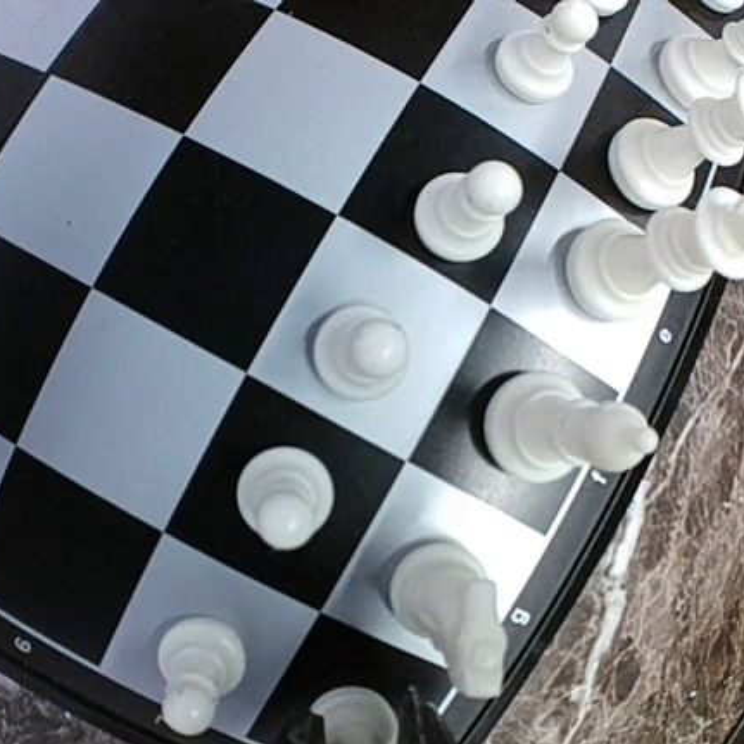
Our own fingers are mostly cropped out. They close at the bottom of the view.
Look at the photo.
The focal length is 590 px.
whats the distance to the board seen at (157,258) from the gripper fingers
88 millimetres.
How far left/right must the TCP travel to sit in line with the neighbour?
13 millimetres to the right.
Please tell me how far I should go up or down in the tool frame to center on the neighbour.
27 millimetres up.
